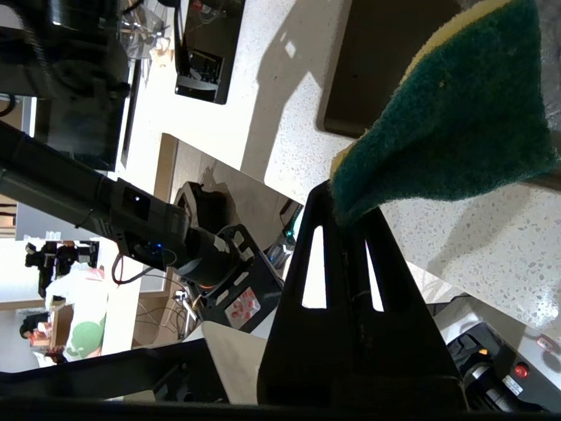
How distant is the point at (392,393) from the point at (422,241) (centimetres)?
About 30.7 centimeters.

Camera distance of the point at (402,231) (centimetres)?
About 36.6 centimeters.

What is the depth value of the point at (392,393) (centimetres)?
About 6.3 centimeters.

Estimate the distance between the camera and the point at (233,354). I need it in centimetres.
About 31.6 centimeters.

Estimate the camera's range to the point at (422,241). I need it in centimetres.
About 34.8 centimeters.

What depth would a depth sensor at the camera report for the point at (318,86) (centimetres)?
About 49.6 centimeters.

